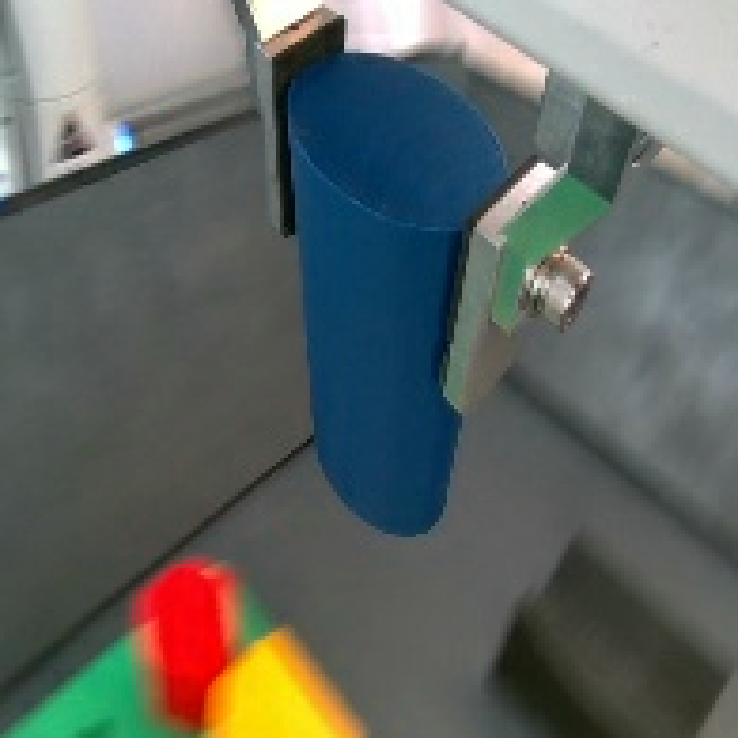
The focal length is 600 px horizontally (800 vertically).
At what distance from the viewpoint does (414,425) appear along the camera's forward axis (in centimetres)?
15.5

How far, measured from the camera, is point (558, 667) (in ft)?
1.19

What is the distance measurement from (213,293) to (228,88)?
2.097ft

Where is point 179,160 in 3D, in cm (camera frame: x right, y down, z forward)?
(-14.9, -12.3, 46.5)

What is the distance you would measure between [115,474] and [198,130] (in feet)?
0.73

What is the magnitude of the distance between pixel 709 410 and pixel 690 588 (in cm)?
12.2

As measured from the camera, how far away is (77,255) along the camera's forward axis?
40.9 cm

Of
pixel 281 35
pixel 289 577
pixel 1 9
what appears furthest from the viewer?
pixel 1 9

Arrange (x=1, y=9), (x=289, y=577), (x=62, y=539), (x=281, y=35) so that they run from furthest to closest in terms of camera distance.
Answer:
1. (x=1, y=9)
2. (x=289, y=577)
3. (x=62, y=539)
4. (x=281, y=35)

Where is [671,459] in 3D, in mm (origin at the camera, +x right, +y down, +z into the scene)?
(268, 61, 532)

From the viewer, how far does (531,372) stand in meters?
0.59

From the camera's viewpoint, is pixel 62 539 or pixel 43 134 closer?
pixel 62 539

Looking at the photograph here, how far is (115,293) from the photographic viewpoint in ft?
1.39

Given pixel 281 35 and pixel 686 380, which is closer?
pixel 281 35

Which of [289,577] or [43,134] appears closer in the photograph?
[289,577]

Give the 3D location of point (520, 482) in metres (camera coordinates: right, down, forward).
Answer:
(0.134, 0.076, 0.528)

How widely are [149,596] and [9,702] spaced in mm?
141

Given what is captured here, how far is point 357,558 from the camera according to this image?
459 mm

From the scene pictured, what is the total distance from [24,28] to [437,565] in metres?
0.48

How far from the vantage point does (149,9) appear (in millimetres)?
926

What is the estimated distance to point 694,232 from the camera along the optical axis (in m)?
0.56

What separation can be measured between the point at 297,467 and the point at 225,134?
0.22m

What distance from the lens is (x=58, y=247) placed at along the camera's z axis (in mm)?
402
